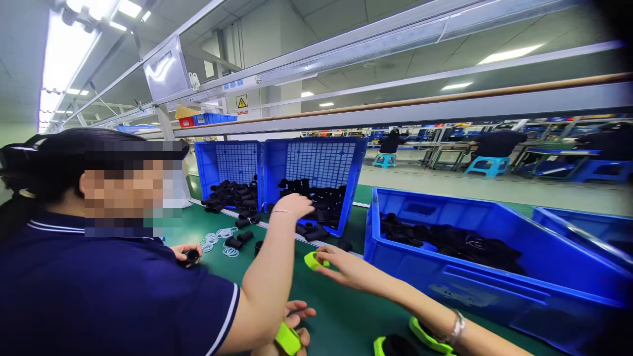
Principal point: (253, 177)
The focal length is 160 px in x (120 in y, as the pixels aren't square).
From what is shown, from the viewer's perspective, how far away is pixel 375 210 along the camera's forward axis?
52.5 cm

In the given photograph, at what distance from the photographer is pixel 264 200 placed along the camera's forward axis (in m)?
0.76

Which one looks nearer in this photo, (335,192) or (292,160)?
(335,192)

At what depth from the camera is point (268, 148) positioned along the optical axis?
27.12 inches

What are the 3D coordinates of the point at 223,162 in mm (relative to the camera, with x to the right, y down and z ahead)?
(-182, -125, 959)

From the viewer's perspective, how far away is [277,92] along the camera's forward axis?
1.90 meters

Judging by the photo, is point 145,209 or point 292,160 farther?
point 292,160

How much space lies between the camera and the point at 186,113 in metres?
0.80

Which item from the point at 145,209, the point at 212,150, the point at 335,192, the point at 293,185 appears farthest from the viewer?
the point at 212,150

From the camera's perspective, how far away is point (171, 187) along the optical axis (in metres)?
0.83

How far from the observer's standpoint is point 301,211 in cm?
36.4

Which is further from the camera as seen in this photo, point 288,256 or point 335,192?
point 335,192

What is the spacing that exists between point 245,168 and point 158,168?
58.2cm

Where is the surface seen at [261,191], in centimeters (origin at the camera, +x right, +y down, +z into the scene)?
(3.8, 8.7, 75.3)

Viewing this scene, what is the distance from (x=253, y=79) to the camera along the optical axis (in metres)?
0.64

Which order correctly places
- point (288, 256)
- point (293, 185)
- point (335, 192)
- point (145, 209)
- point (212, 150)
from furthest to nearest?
point (212, 150), point (293, 185), point (335, 192), point (145, 209), point (288, 256)

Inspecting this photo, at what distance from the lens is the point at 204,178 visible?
0.89 m

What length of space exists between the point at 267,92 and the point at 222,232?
7.177 ft

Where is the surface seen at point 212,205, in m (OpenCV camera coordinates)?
(-0.211, 0.195, 0.813)

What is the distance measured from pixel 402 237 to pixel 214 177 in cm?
92.5

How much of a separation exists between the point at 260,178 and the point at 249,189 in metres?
0.15

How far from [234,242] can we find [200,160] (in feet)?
1.82

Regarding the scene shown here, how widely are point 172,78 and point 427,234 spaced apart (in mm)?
1252
